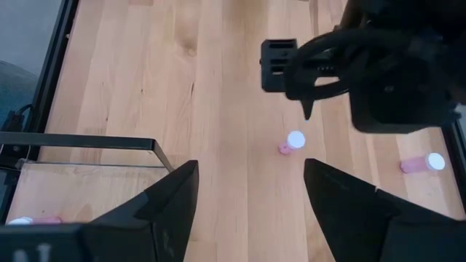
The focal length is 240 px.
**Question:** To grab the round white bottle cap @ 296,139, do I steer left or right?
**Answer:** To grasp the round white bottle cap @ 296,139, the jaws have to slide right.

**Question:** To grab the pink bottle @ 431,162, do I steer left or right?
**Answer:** To grasp the pink bottle @ 431,162, the jaws have to slide right.

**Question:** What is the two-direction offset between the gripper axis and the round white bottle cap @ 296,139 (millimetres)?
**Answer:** The in-plane displacement from the gripper axis to the round white bottle cap @ 296,139 amounts to 82 millimetres to the right and 80 millimetres down.

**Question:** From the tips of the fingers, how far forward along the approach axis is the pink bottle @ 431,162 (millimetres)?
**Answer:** Counting only the direction the gripper points, the pink bottle @ 431,162 is ahead of the jaw tips by 225 millimetres.

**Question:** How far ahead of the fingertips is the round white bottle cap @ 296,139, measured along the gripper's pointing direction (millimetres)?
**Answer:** Along where the gripper points, the separation between its tips and the round white bottle cap @ 296,139 is 228 millimetres.

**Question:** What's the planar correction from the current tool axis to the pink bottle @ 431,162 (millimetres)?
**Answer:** The in-plane displacement from the gripper axis to the pink bottle @ 431,162 amounts to 294 millimetres to the right and 118 millimetres down.

